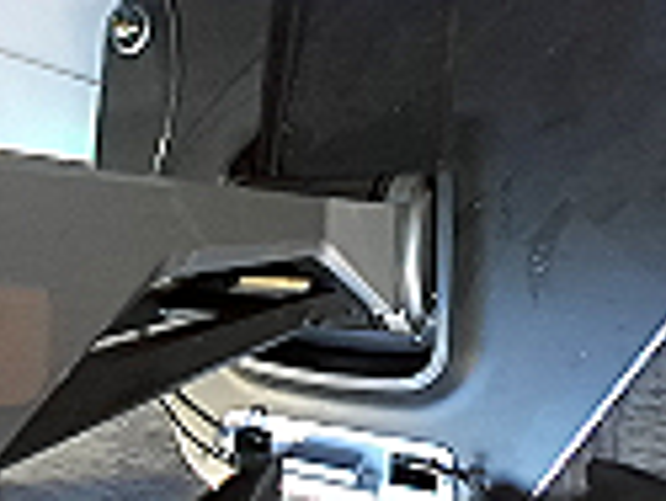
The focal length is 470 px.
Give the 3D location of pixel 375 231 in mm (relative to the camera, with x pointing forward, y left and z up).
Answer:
(289, -27, 12)

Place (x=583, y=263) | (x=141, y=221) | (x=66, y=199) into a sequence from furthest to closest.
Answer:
(x=583, y=263) → (x=141, y=221) → (x=66, y=199)

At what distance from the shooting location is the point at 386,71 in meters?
0.462

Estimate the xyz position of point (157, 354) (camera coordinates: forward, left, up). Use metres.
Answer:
(0.160, 0.059, -0.035)

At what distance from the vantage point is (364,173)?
0.453 meters

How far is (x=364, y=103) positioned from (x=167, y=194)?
35.1 centimetres

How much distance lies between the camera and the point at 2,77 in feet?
1.825

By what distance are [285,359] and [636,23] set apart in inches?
15.96

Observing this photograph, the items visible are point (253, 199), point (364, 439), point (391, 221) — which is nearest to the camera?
point (253, 199)

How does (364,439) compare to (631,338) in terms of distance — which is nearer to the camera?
(631,338)

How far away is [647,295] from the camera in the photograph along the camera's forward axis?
0.335 m

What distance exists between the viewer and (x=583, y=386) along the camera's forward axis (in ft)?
1.139

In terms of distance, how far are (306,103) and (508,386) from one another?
1.106 ft

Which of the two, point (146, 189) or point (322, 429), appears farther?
point (322, 429)

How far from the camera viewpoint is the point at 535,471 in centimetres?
35.7

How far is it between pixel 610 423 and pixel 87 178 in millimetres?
698

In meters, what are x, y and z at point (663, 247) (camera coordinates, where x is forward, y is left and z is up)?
(0.333, -0.246, 0.002)

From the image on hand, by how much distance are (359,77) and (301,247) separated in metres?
0.300

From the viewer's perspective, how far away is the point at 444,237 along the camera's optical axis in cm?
36.1

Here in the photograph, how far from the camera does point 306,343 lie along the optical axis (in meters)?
0.477

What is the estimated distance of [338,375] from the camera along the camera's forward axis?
404mm

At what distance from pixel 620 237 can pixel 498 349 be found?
12.7cm

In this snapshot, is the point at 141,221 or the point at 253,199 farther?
the point at 253,199
